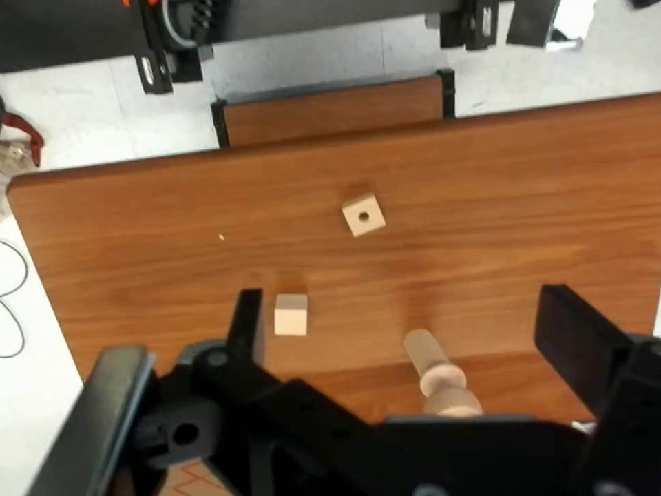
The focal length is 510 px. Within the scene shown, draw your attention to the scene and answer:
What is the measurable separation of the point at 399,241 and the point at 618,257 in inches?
8.10

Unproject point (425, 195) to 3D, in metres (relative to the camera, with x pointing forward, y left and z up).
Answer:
(0.455, -0.085, 0.047)

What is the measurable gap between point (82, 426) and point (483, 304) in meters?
0.458

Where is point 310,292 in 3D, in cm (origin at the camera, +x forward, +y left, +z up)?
(49.9, 2.0, -4.4)

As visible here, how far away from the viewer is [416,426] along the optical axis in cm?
9.1

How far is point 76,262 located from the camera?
48.7 centimetres

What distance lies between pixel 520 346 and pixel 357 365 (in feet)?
0.556

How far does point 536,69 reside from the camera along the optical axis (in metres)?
1.214

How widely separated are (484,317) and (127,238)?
0.358 meters

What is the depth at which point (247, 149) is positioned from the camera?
44.5 cm

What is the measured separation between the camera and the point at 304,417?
87mm

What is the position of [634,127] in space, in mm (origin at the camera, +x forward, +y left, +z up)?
(429, -253, 101)

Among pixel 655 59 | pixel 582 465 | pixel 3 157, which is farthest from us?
pixel 3 157

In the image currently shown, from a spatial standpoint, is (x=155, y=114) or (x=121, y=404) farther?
(x=155, y=114)

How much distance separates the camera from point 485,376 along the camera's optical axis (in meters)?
0.545

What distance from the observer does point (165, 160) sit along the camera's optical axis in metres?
0.450

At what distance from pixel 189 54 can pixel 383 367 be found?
1.223 ft

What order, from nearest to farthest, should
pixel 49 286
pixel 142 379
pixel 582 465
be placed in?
pixel 582 465, pixel 142 379, pixel 49 286

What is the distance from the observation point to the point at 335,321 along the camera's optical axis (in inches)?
20.23

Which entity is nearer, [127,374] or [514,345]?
[127,374]

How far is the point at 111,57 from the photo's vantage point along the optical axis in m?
0.448

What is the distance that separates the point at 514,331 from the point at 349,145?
25.7cm

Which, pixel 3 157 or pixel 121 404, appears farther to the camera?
pixel 3 157
